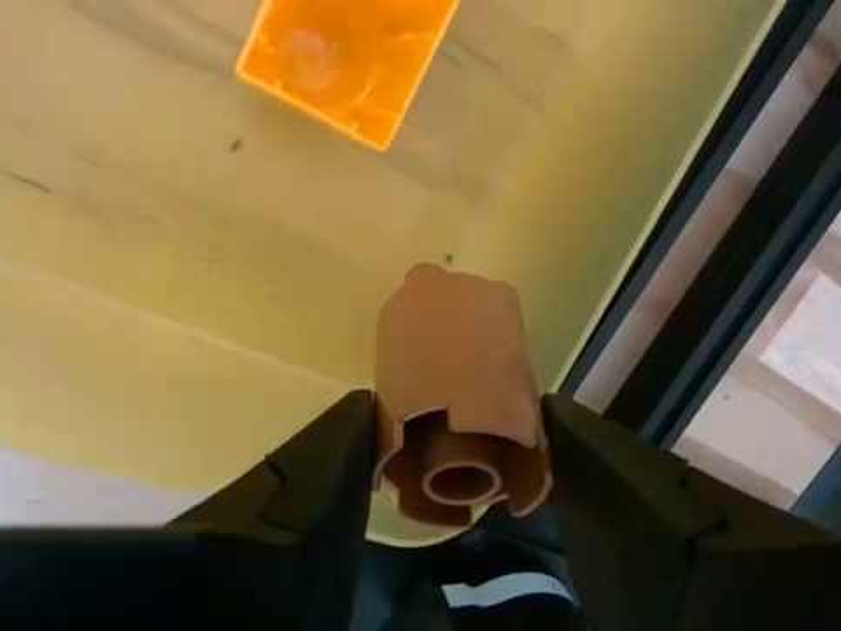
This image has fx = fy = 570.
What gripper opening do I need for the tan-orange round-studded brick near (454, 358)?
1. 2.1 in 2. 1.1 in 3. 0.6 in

2

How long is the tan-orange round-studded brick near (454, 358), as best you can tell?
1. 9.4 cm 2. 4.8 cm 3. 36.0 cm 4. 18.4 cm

2

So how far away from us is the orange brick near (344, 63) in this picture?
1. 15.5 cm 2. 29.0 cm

1

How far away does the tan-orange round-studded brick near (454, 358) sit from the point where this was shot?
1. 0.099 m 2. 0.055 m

1

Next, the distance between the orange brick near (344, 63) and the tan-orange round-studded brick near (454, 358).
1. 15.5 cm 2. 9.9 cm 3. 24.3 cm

2

